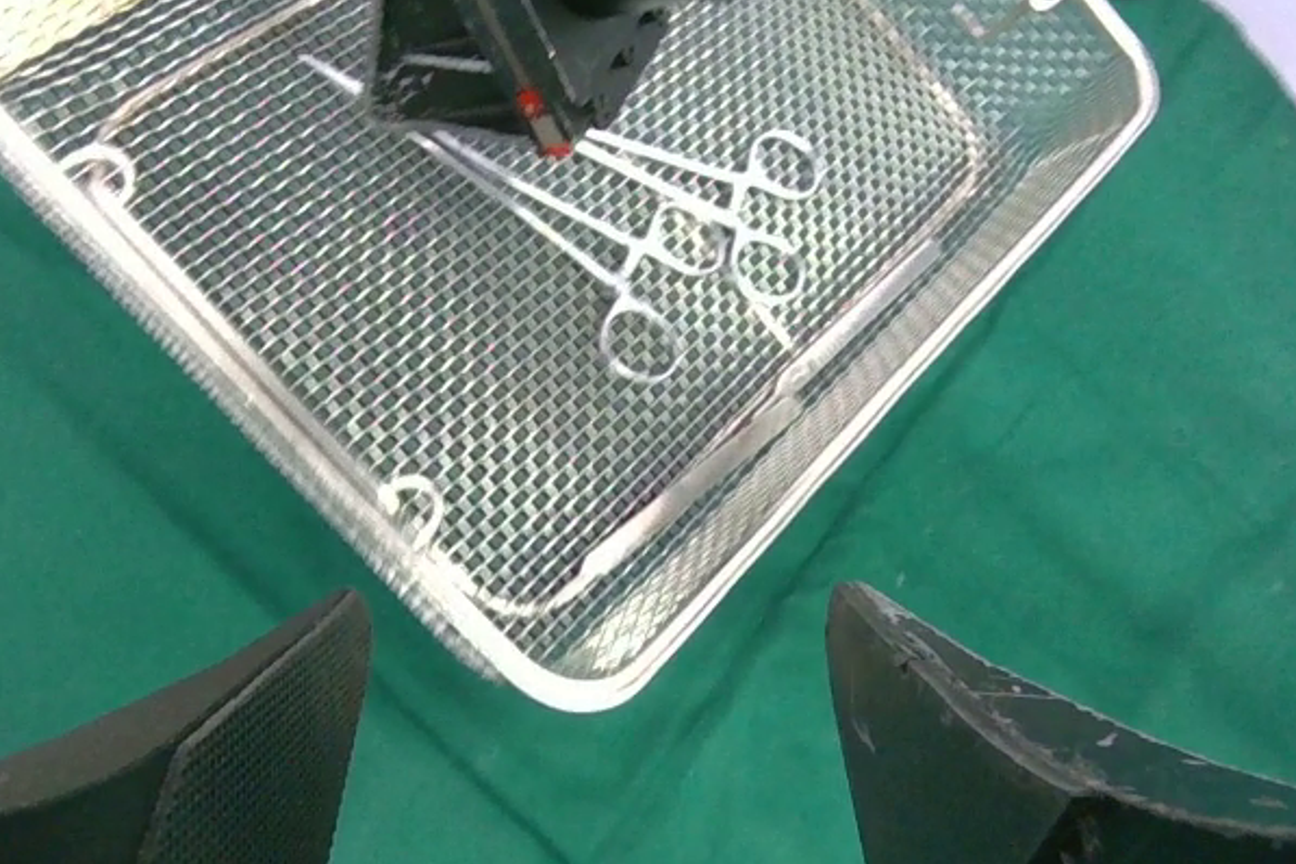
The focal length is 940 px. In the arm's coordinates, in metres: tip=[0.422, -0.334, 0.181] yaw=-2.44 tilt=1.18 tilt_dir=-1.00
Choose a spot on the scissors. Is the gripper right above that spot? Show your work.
Scissors: pixel (693, 263)
Spot straight below the gripper: (492, 661)
Gap right in the image ≈ 0.083 m
Gap up in the image ≈ 0.155 m
Image right, in the arm's axes = (cos(yaw), sin(yaw)) = (cos(-2.44), sin(-2.44)) = (-0.764, -0.645)
Image up, in the arm's axes = (-sin(yaw), cos(yaw)) = (0.645, -0.764)
Move = gap right × image right + gap up × image up = 0.083 × (-0.764, -0.645) + 0.155 × (0.645, -0.764) = (0.037, -0.172) m
Target = tip + move = (0.422, -0.334) + (0.037, -0.172) = (0.459, -0.506) m
Distance to move = √(0.037² + (-0.172)²) = 0.176 m
Lined up (within 0.02 m)? 0.176 ≥ 0.02, so no
